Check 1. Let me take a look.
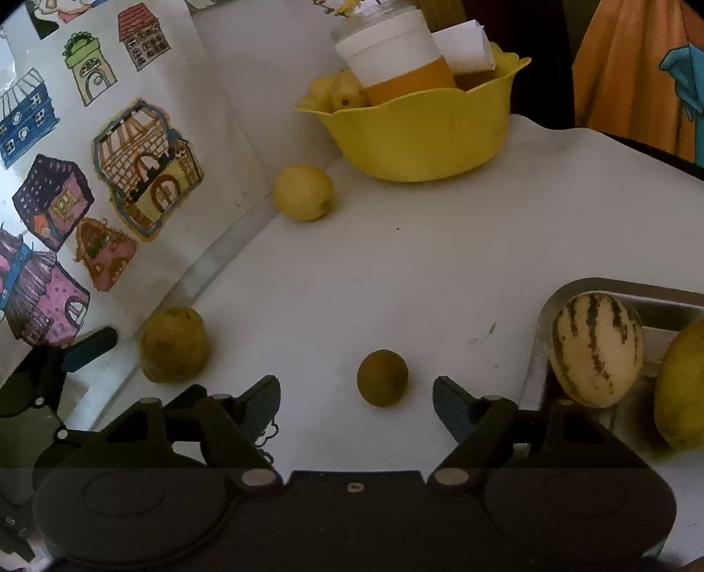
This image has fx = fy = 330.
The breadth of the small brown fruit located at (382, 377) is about 1.1 in.
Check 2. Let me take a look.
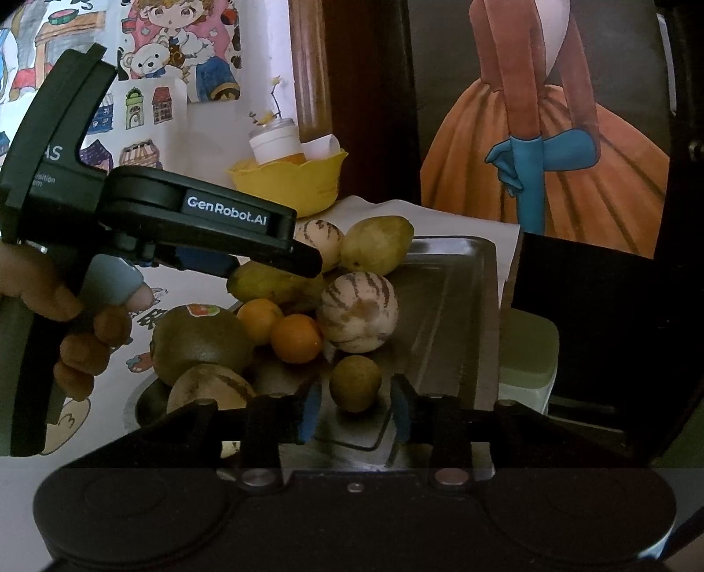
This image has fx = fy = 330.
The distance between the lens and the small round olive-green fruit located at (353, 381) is 6.3 in.
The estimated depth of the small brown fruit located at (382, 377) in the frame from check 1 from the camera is 6.4 in.
